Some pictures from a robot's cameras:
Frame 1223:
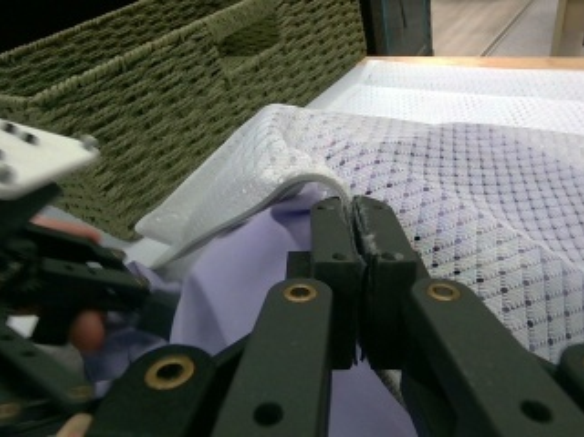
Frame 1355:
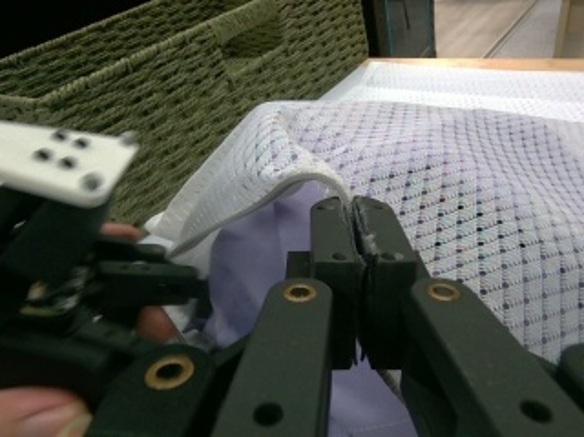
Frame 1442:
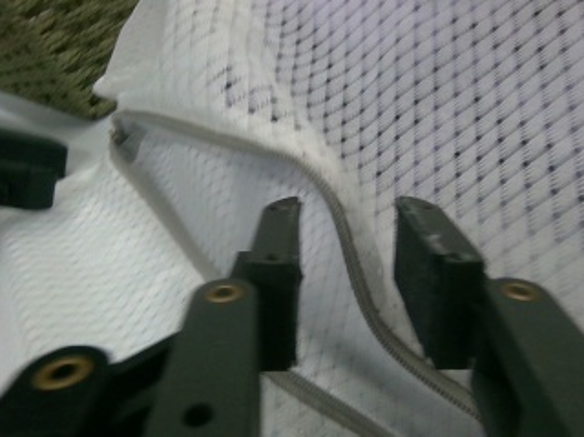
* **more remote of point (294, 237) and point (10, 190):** Point (10, 190).
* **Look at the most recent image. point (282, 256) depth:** 79 mm.
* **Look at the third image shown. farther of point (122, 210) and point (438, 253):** Point (122, 210).
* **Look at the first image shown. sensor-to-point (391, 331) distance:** 79 mm.
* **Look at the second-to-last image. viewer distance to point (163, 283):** 188 mm.
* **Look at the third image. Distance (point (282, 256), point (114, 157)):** 190 mm.
